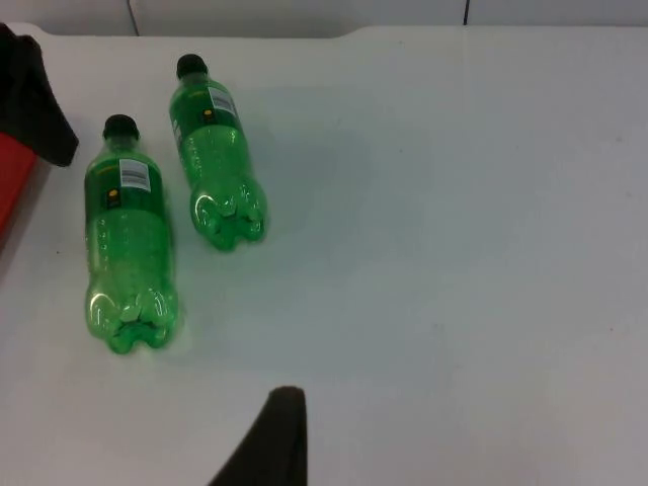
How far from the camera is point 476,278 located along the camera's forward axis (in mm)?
488

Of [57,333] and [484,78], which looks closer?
[57,333]

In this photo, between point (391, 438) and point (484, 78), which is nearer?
point (391, 438)

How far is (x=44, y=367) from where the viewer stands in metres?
0.452

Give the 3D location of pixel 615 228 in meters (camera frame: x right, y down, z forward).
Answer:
(0.242, -0.027, 0.515)

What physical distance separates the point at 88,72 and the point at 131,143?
20.4 centimetres

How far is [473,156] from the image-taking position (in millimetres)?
579

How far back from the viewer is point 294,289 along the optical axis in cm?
48.8

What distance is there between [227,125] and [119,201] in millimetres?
114

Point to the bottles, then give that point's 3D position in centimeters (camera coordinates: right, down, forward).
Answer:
[225,180], at (-7.7, -6.3, 48.9)

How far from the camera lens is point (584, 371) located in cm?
43.3

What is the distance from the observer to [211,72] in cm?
68.4

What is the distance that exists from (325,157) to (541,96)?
23.4cm

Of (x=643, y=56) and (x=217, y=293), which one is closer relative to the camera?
(x=217, y=293)

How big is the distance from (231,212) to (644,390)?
321 millimetres

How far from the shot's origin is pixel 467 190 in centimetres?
55.0

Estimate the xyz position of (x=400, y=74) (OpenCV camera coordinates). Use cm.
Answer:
(8.3, -20.1, 66.6)

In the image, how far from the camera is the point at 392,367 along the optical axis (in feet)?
1.445
